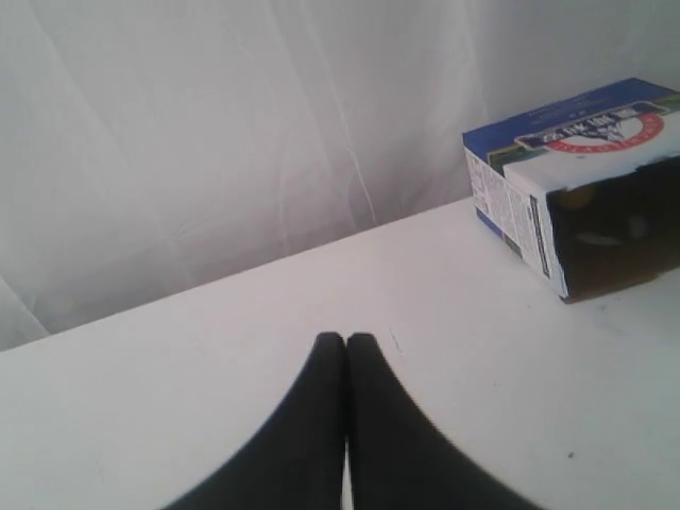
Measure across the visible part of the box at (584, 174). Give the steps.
True span ≈ 22.9 cm
Endpoints: (563, 101), (618, 288)
Span in the image = √((618 - 563)² + (288 - 101)²) = 195 px
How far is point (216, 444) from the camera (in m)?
0.498
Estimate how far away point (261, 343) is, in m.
0.610
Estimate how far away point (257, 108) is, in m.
0.681
